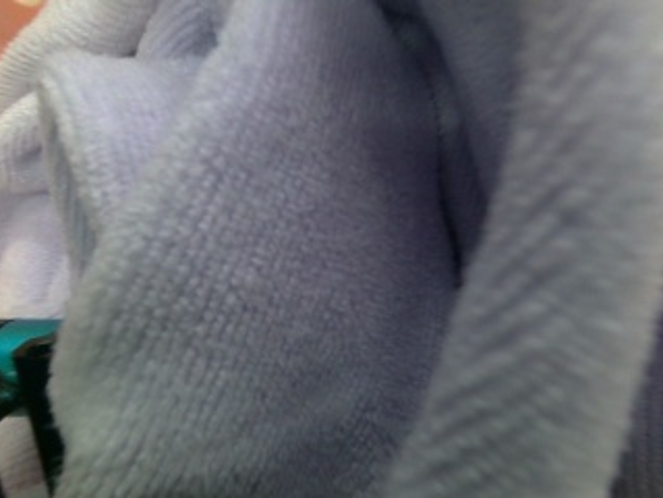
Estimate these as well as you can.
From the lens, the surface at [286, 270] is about 2.5 in away.
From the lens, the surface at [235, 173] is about 2.4 in away.
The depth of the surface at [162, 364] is 2.4 in.
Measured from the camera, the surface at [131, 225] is 2.3 in away.
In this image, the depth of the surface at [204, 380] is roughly 2.4 in.
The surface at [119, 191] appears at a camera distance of 2.6 in.
